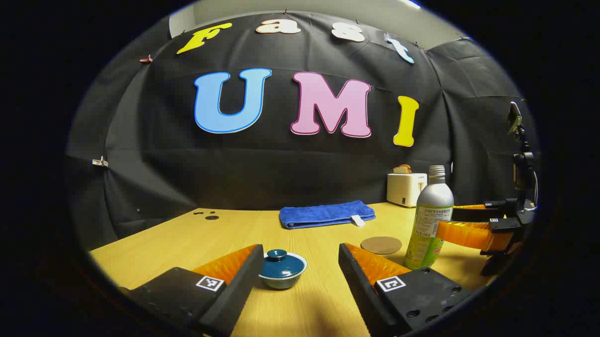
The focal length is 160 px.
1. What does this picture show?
It shows a fisheye view of a wooden table with a few household items on it, seen past gripper fingers, with colorful letters on a black cloth backdrop.
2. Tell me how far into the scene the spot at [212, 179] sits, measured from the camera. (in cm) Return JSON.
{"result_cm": 61.4}
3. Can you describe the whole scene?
A light wooden table stands in front of a black cloth backdrop decorated with colorful letters spelling "Fast UMI". On the table are a small lidded bowl or cup, a folded blue cloth, a round brown disc, a bottle and a white toaster-like box. Two black and orange gripper fingers reach in from the bottom, and another black and orange device is at the right holding or touching the bottle.
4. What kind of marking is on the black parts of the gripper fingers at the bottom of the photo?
Each has a square black-and-white fiducial marker on it.
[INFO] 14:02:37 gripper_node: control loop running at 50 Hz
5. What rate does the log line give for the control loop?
50 Hz
